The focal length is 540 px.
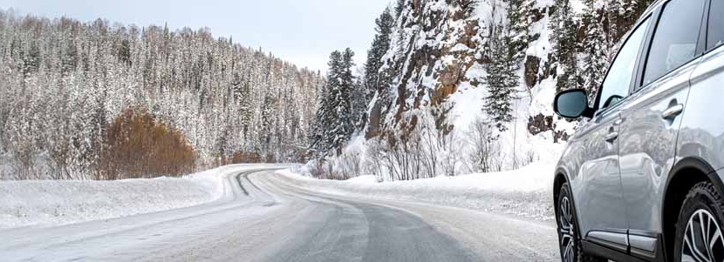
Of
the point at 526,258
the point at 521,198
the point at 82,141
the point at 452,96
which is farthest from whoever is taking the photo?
the point at 452,96

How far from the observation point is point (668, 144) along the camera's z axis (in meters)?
2.23

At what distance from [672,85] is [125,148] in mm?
32594

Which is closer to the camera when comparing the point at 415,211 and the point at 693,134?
the point at 693,134

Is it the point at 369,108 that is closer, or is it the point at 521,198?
the point at 521,198

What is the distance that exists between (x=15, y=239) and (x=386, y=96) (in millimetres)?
65251

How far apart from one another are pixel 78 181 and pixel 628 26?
42911 mm

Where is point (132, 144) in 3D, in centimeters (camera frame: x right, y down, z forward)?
(-1319, 75, 3196)

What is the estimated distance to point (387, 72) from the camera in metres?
74.6

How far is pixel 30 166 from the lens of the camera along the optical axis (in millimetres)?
25877

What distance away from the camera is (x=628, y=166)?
9.03 feet

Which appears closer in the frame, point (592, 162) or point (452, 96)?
point (592, 162)

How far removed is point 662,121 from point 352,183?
33.0 m

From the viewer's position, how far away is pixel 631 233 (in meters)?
2.77

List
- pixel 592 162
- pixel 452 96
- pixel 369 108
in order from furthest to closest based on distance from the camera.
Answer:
pixel 369 108 > pixel 452 96 > pixel 592 162

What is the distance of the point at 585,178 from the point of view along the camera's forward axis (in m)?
3.57

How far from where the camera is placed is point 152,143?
114 feet

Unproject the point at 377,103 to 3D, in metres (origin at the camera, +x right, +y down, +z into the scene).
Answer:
(2.11, -3.75, 72.57)

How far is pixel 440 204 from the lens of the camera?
58.2ft

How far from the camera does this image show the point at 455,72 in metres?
59.3

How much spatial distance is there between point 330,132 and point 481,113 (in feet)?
81.9

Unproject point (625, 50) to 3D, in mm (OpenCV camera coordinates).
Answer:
(1913, -588, 3811)

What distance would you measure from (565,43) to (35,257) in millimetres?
48265
